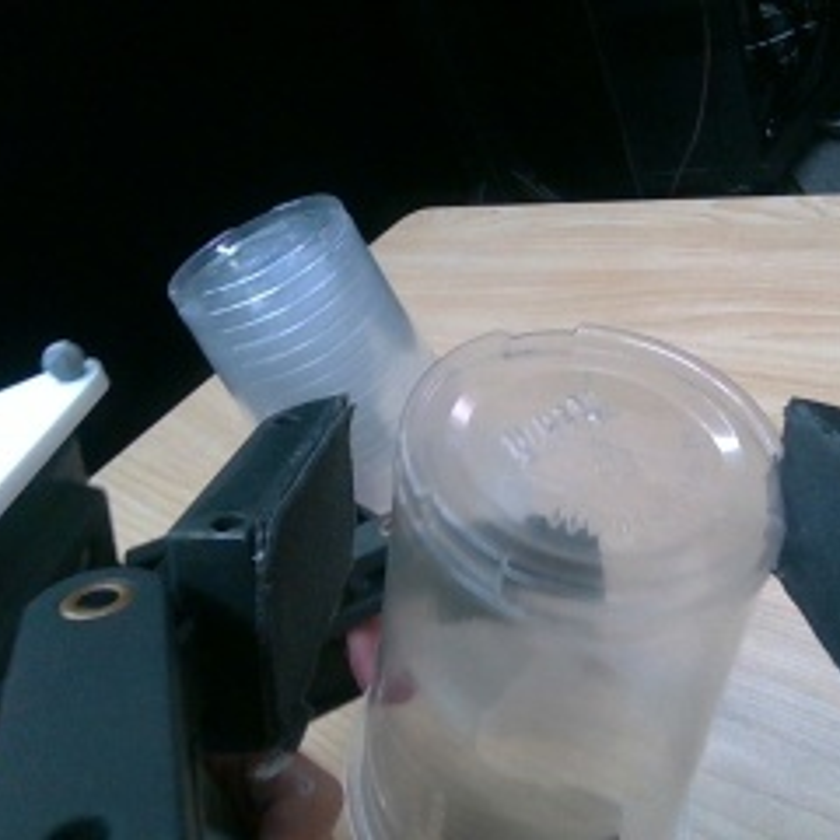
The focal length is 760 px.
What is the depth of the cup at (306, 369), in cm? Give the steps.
Actual size ≈ 4.8 cm
Endpoints: (247, 405), (403, 312)
Size in the image = √((403 - 247)² + (405 - 312)²) = 182 px
Depth = focal length × actual size / size in the image = 760 × 4.8 / 182 = 20.0 cm
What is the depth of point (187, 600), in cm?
6.9
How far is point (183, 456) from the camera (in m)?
0.521
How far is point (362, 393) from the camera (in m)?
0.197
